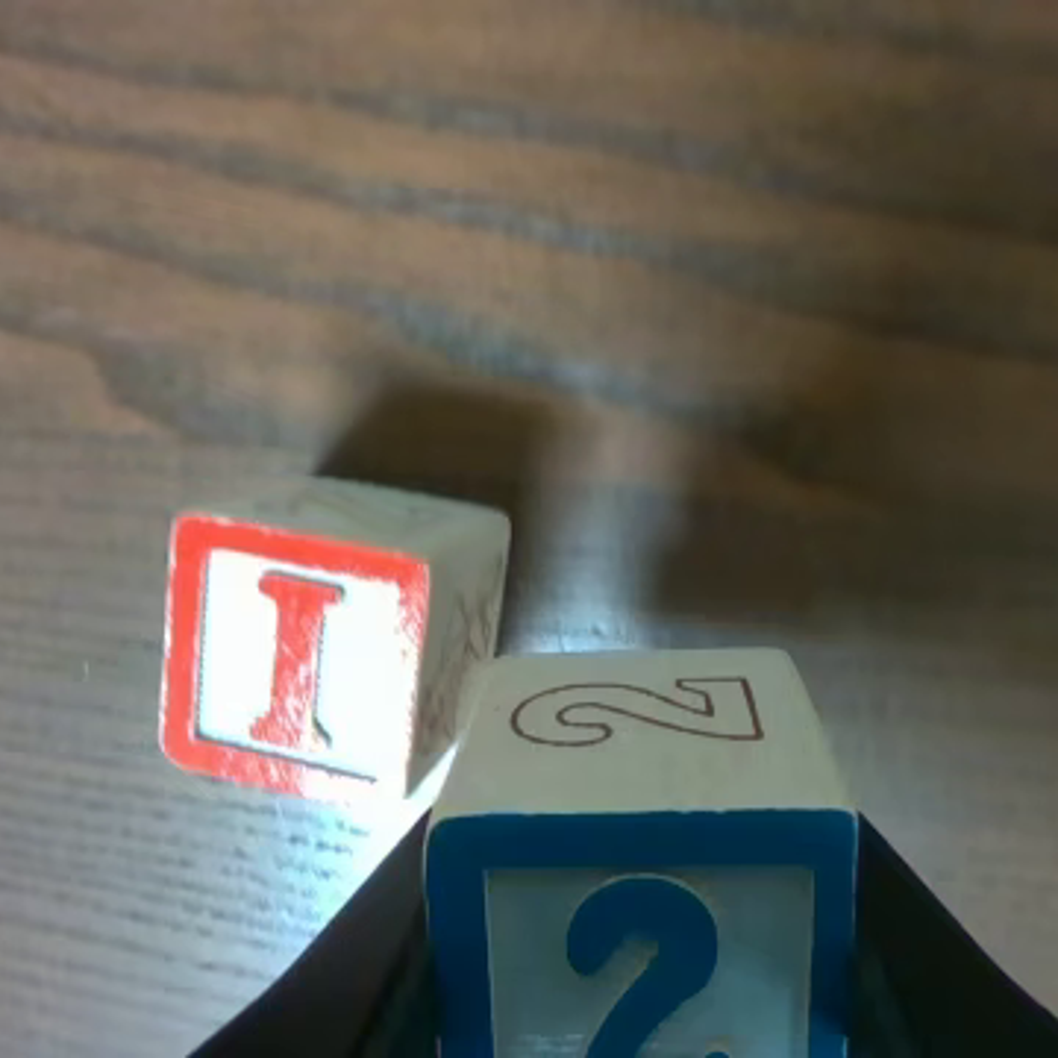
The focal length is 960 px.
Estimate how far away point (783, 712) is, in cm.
8.2
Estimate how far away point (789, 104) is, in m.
0.11
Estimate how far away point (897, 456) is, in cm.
11.9
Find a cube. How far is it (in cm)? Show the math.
Pixel: (645, 818)
Opposite edges: (427, 853), (856, 853)
Size in pixels = 856 - 427 = 429 px
Actual size ~ 3.1 cm
Depth = focal length * actual size / size in pixels = 960 * 3.1 / 429 = 6.9 cm
